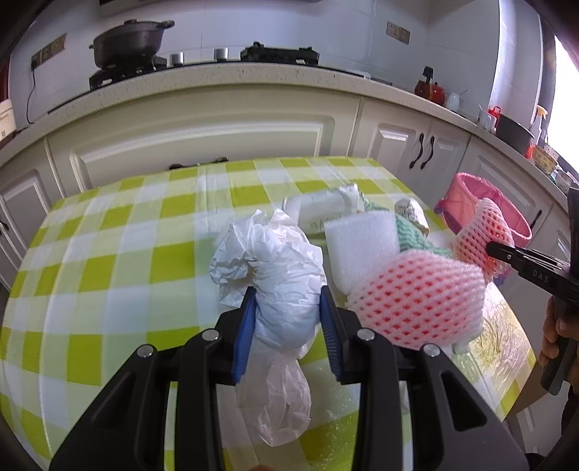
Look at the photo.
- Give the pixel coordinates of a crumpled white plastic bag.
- x=279, y=275
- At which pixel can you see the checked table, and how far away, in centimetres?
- x=109, y=254, 23 cm
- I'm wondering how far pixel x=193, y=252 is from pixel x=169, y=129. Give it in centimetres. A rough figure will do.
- 28 cm.
